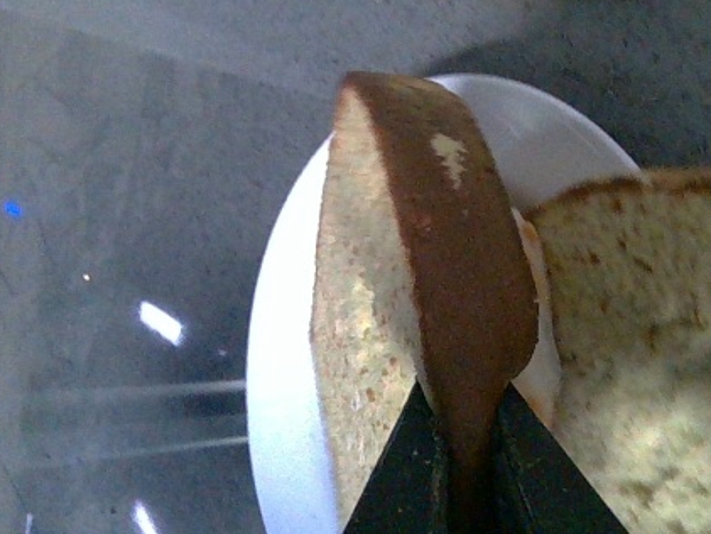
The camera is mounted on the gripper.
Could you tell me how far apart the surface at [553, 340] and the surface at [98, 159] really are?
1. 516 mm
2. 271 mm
1
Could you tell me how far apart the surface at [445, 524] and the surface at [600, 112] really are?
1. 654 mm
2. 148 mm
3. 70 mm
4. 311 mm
2
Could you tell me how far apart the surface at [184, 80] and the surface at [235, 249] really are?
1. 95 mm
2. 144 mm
2
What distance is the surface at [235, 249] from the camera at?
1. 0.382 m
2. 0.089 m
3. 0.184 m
1
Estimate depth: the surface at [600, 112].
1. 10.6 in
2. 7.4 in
2
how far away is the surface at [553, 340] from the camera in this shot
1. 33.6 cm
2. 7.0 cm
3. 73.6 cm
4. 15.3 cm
4
